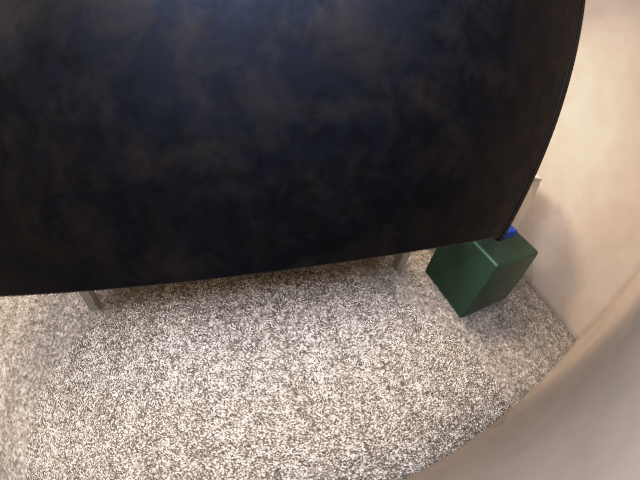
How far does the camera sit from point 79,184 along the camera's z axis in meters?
0.437

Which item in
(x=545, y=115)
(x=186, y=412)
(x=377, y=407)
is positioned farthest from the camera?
(x=377, y=407)

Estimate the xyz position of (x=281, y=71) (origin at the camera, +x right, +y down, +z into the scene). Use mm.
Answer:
(-76, -334, 465)

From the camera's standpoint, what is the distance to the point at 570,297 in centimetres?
151.1

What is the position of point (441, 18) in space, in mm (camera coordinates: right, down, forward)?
(293, -535, 457)

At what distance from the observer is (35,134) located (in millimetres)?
320

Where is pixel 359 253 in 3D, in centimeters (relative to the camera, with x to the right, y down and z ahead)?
(12.9, 4.4, 88.3)

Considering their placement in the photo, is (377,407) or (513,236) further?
(513,236)

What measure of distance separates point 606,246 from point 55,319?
3722 millimetres

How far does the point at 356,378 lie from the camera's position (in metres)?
1.187

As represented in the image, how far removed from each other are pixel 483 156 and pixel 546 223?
1632mm

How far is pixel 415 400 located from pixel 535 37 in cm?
159.3

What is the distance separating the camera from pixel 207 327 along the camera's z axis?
1.286 meters

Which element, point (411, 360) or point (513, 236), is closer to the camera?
point (411, 360)

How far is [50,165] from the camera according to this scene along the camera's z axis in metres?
0.376

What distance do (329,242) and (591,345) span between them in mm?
1284

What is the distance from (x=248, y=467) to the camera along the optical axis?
0.787 metres

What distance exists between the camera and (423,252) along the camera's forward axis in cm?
205.1

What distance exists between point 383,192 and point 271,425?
101.6cm

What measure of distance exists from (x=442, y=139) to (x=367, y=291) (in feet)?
3.733

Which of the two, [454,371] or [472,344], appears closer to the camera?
[454,371]

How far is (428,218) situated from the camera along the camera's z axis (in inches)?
35.08

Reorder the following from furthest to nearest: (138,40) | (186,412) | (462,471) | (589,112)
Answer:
1. (589,112)
2. (186,412)
3. (462,471)
4. (138,40)
